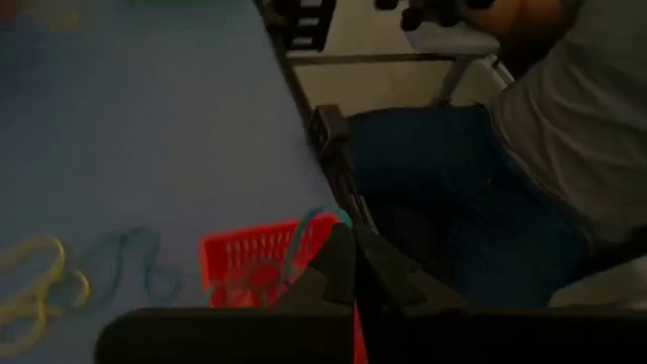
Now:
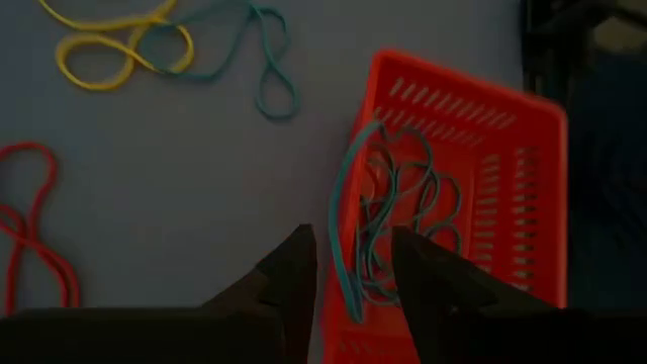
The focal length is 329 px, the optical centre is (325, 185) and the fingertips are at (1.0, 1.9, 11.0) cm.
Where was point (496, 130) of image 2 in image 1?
[310, 237]
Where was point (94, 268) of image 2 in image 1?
out of view
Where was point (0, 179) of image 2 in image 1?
out of view
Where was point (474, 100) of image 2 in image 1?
[281, 232]
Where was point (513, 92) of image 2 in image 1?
[301, 218]
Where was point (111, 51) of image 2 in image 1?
[25, 320]
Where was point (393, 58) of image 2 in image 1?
[212, 240]
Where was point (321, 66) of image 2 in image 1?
[186, 249]
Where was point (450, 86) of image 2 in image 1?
[259, 233]
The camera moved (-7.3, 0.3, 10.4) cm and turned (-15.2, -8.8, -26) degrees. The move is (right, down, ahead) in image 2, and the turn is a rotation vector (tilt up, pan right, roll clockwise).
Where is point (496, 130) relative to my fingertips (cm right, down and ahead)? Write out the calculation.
In image 1: (310, 237)
Lens distortion: small
Without the rotation = (310, 237) rotated by (15.2, 8.8, 26) degrees = (358, 152)
Parallax in x = 358 - 496 = -138 px
Pixels from centre = 358 - 325 = 33 px
Depth = (focal length * move right - pixels from centre * move ahead) / parallax = (329 * (-7.3) - 33 * 10.4) / (-138) = (-2401.7 - 343.2) / (-138) = -2744.9 / (-138) = 19.9 cm
Right of the camera = (x - centre x) * depth / focal length = (496 - 325) * 19.9 / 329 = 10.3 cm
Down from the camera = (y - centre y) * depth / focal length = (130 - 185) * 19.9 / 329 = -3.3 cm
Offset = (right, down, depth) - fingertips = (10.3, -3.3, 19.9) - (1.0, 1.9, 11.0) = (9.3, -5.2, 8.9) cm
If I closed now, would that point be between the fingertips? no
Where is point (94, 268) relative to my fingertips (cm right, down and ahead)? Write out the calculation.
In image 1: out of view, so can't triangulate
Estimated depth ~ 15.6 cm
Right of the camera ~ -11.1 cm
Down from the camera ~ 4.0 cm
Offset = (right, down, depth) - fingertips = (-11.1, 4.0, 15.6) - (1.0, 1.9, 11.0) = (-12.1, 2.1, 4.6) cm
If I closed now, would that point be between the fingertips? no
